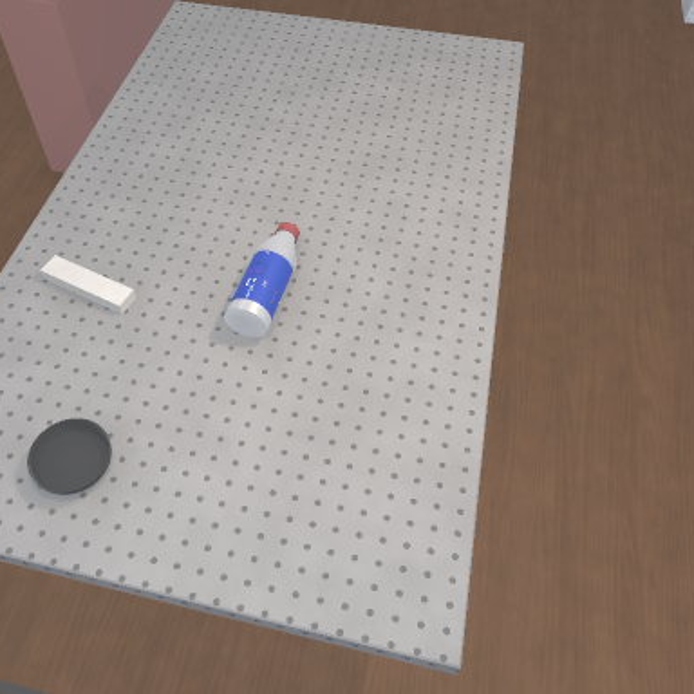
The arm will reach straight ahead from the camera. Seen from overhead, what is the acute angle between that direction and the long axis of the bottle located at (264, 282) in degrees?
12°

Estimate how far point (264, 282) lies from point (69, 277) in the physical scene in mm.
253 mm

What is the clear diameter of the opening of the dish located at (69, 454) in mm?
84 mm

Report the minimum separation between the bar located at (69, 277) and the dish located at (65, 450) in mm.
159 mm

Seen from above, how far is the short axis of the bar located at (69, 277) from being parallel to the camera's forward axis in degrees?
26°

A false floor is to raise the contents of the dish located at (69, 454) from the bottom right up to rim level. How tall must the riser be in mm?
16 mm

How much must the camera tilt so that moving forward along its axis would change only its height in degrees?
36°

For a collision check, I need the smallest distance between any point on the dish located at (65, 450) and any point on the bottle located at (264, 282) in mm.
188 mm

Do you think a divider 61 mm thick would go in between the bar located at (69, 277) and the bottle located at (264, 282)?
Yes

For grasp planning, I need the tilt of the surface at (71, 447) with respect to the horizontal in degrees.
0°

